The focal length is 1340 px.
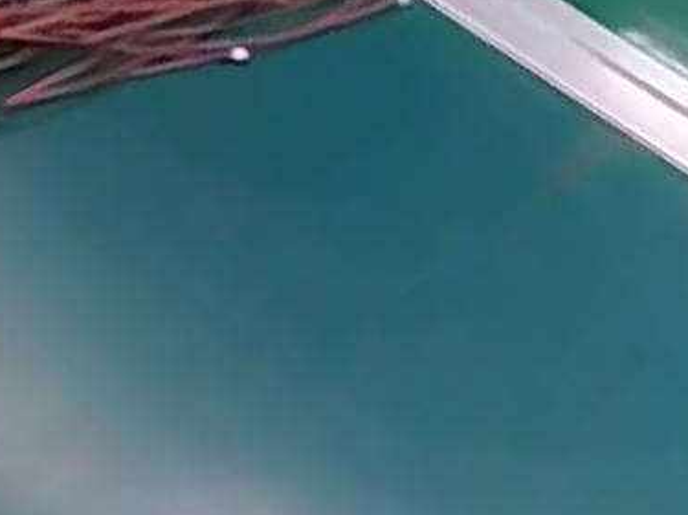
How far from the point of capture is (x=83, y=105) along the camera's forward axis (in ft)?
1.63

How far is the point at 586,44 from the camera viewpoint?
1.725 ft

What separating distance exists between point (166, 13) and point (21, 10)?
53 mm

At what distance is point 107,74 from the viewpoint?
509mm

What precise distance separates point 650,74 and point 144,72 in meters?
0.19

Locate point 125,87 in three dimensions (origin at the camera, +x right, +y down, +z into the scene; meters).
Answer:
(-0.079, -0.063, 0.505)

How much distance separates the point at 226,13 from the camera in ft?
1.72

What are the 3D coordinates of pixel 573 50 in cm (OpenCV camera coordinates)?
(9.0, -8.2, 52.0)

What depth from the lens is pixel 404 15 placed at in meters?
0.52

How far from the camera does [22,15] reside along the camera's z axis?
51.4 centimetres

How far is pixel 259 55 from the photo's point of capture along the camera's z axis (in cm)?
51.6

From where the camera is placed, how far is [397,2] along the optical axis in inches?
20.63

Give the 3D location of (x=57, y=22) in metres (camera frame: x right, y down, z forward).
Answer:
(-0.106, -0.088, 0.514)

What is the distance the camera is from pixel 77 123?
0.49 metres
